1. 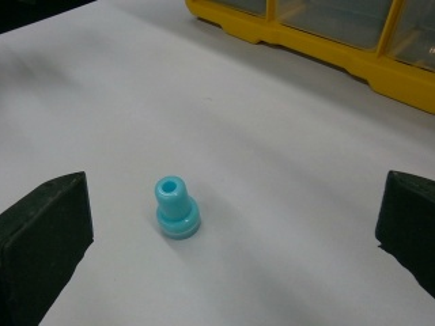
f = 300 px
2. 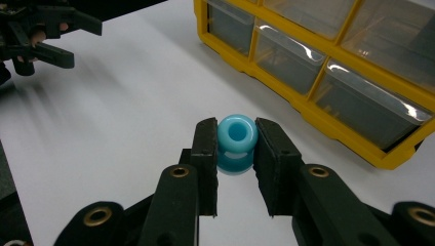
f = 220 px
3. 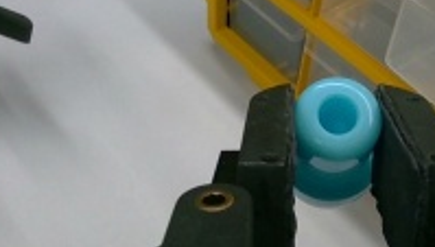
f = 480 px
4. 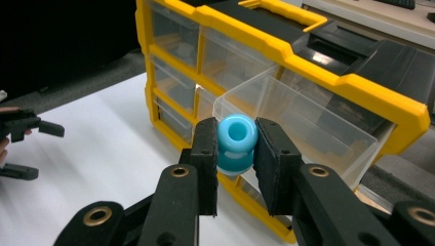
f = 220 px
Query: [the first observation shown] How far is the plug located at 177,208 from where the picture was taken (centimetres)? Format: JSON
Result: {"value_cm": 16.1}
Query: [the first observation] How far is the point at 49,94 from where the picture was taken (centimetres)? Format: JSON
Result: {"value_cm": 30.2}
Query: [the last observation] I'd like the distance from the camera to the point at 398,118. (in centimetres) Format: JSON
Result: {"value_cm": 18.1}
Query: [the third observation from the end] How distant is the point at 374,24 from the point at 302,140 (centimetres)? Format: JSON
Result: {"value_cm": 16.0}
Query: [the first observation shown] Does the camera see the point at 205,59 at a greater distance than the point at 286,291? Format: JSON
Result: {"value": true}
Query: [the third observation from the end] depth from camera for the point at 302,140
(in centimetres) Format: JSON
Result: {"value_cm": 31.7}
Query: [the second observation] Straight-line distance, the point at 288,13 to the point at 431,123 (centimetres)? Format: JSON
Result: {"value_cm": 19.7}
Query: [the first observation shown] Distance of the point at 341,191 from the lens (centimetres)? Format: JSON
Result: {"value_cm": 19.2}
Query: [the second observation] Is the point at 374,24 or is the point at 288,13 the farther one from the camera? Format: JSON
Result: {"value": "point at 288,13"}
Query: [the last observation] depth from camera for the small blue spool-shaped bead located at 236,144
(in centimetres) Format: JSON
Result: {"value_cm": 9.3}
